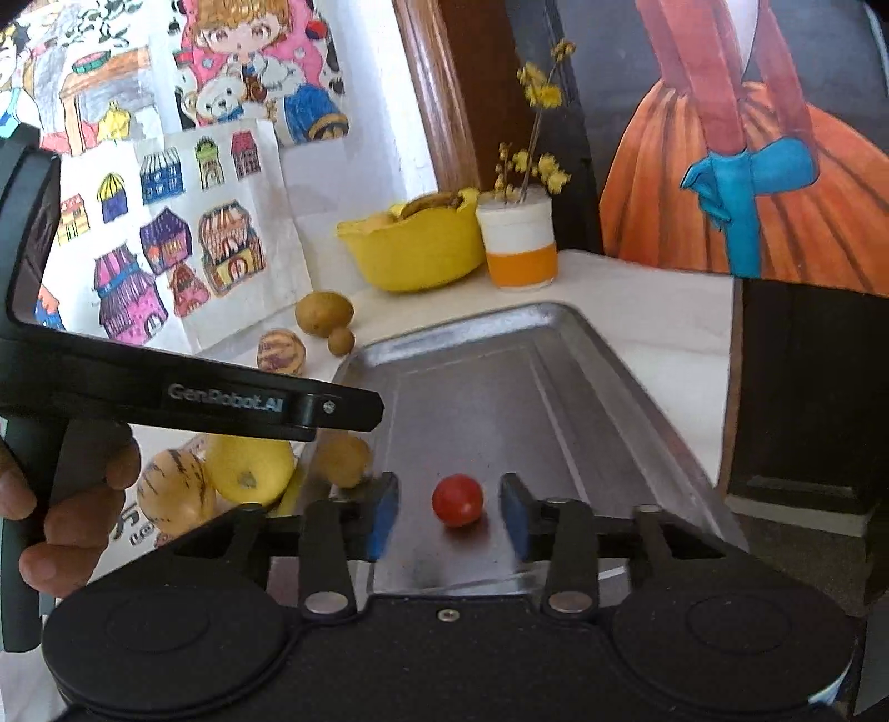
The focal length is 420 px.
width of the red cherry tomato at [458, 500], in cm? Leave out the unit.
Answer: 2.3
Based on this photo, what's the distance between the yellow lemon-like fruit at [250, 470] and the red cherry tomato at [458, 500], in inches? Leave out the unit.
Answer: 4.2
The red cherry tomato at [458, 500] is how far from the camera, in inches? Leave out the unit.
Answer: 6.8
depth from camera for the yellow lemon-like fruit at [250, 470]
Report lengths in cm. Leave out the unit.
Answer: 19.0
